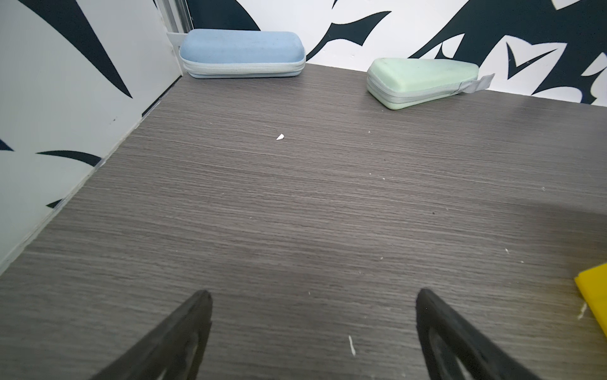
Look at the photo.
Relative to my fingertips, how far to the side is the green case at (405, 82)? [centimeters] right: 14.0 cm
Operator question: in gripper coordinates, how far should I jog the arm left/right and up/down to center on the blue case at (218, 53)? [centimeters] left: 12.7 cm, up: 11.0 cm
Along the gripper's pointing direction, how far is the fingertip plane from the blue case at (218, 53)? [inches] about 11.9 in
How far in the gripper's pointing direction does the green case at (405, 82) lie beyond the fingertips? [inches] about 10.1 in
